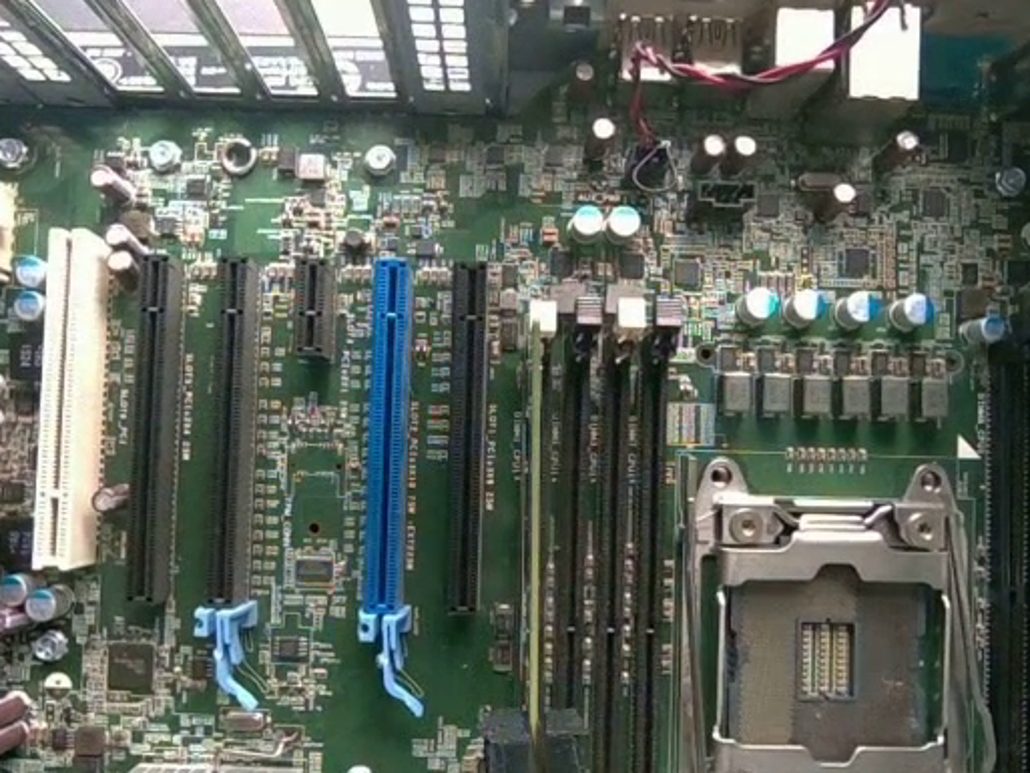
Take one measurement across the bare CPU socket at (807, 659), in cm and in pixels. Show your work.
Physical size ≈ 6.7 cm
Edges: (717, 662), (968, 655)
Size in pixels = sqrt((968 - 717)^2 + (662 - 655)^2) = 251 px
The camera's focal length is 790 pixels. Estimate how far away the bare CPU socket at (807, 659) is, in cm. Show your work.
Depth = focal length * physical size / size in pixels = 790 * 6.7 / 251 = 21.1 cm
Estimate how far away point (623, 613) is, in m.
0.209
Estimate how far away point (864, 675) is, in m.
0.207
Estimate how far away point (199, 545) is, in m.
0.211
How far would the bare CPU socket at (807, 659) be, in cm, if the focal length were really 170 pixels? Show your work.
Depth = focal length * physical size / size in pixels = 170 * 6.7 / 251 = 4.5 cm
